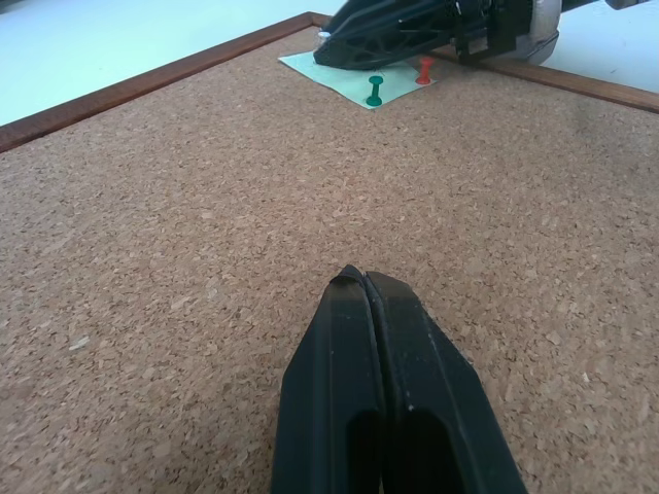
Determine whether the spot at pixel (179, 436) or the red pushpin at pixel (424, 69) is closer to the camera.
The spot at pixel (179, 436) is nearer.

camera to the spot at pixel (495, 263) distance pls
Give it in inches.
Roughly 4.7 in.

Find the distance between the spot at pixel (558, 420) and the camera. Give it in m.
0.088 m or so.

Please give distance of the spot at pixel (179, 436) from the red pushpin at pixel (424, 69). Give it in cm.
They're about 20.1 cm apart.

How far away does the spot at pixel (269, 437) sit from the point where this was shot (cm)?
It's 8.5 cm away.

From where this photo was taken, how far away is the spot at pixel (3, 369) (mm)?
The depth is 95 mm.

